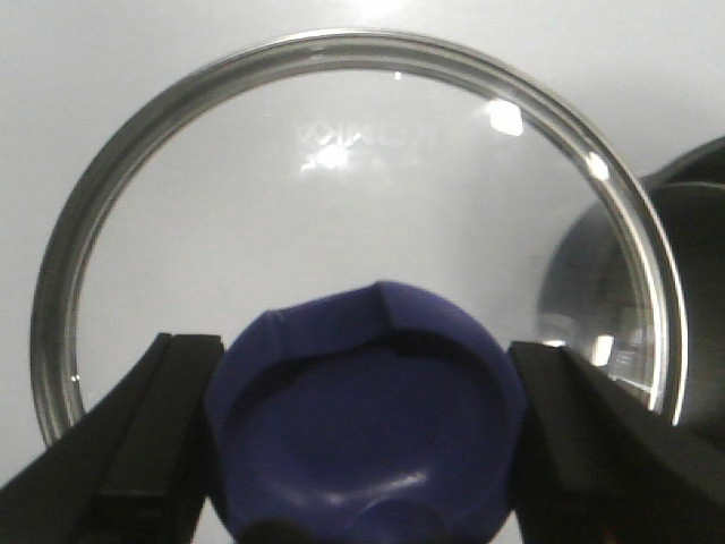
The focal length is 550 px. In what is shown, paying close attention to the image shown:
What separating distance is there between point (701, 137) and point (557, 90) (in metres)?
0.074

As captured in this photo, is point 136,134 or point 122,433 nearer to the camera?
point 122,433

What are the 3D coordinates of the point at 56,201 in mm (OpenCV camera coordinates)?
(-170, -25, 310)

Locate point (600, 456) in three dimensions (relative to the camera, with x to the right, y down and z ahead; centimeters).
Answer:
(3.4, 3.0, 8.1)

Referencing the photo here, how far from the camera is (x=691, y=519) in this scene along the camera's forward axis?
66 millimetres

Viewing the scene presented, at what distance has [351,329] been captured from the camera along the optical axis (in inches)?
3.43

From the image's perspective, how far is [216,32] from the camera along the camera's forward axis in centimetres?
30.5

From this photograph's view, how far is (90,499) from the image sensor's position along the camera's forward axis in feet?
0.220

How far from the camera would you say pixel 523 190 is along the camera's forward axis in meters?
0.292

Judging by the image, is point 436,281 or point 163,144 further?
point 436,281

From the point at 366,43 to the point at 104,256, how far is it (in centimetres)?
21.7

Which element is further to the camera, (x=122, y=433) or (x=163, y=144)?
(x=163, y=144)

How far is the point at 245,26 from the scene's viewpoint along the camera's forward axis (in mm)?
304

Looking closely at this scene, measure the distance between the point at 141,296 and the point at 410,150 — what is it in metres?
0.167

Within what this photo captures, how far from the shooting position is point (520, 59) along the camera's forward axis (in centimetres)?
29.3

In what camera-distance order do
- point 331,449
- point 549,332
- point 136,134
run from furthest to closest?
point 549,332 > point 136,134 > point 331,449

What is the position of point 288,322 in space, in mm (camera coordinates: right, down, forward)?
(-12, 12, 89)

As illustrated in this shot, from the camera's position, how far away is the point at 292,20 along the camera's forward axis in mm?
303

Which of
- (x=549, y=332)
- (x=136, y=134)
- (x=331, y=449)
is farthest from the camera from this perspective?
(x=549, y=332)

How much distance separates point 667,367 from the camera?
7.04 inches

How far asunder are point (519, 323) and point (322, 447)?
224 millimetres

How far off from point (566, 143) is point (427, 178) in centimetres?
12.6

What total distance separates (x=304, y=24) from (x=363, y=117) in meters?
0.060
